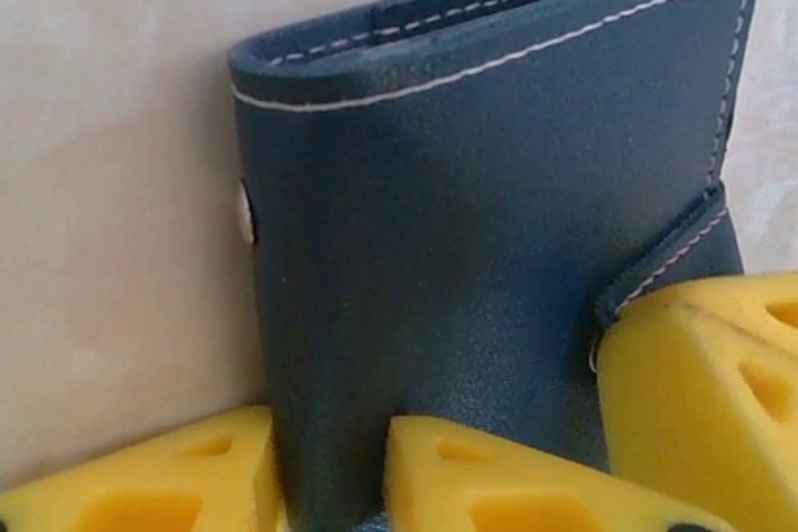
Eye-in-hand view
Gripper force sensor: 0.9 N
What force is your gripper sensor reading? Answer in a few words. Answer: 0.9 N.
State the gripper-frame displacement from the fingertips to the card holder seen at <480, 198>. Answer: right: 1.5 cm, then up: 3.4 cm, then forward: 0.1 cm
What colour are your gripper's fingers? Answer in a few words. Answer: Bright yellow.
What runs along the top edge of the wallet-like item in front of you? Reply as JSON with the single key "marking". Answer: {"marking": "a line of stitching"}
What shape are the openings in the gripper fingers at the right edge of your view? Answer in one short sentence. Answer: They are roughly triangular with rounded corners.
